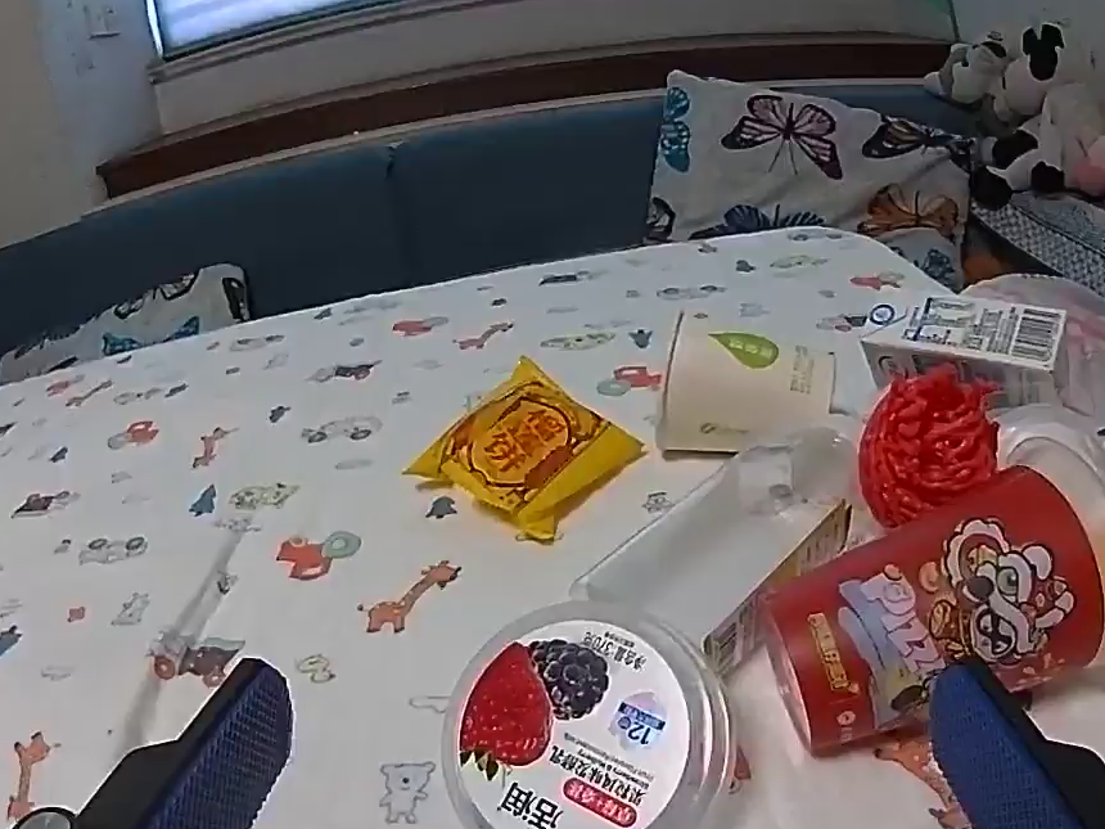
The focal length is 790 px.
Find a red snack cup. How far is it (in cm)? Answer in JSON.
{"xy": [1023, 575], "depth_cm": 21.6}
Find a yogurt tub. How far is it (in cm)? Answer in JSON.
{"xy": [587, 731], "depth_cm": 22.3}
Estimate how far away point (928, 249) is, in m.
1.257
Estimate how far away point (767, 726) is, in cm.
26.2
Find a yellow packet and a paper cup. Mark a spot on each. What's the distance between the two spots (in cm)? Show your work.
Yellow packet: at (530, 446), depth ~ 38.8 cm
Paper cup: at (736, 388), depth ~ 37.5 cm
Difference across the image ~ 10.4 cm
Depth difference = 38.8 - 37.5 = 1.3 cm
Straight-line distance = sqrt(difference across the image**2 + depth difference**2) = sqrt(10.4**2 + 1.3**2) = 10.5 cm
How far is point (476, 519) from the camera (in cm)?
38.7
